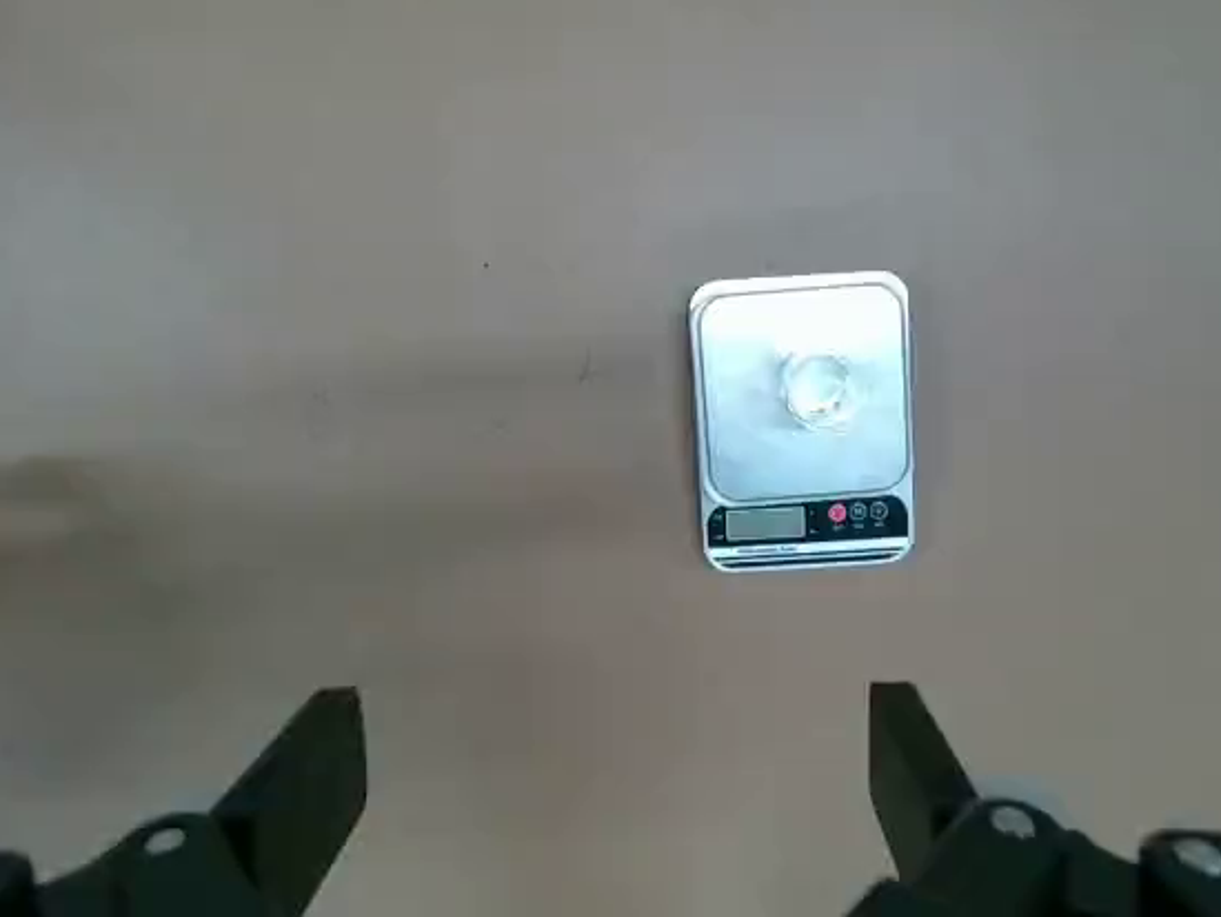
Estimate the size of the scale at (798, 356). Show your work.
True size ≈ 19.8 cm
Edges: (797, 278), (813, 564)
Size in pixels = √((813 - 797)² + (564 - 278)²) = 286 px
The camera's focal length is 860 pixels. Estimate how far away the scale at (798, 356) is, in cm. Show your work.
Depth = focal length · true size / size in pixels = 860 · 19.8 / 286 = 59.5 cm
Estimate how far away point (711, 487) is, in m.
0.585
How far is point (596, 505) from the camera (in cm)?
61.4
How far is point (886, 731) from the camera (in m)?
0.125
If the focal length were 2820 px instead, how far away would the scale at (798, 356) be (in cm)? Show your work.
Depth = focal length · true size / size in pixels = 2820 · 19.8 / 286 = 195.2 cm
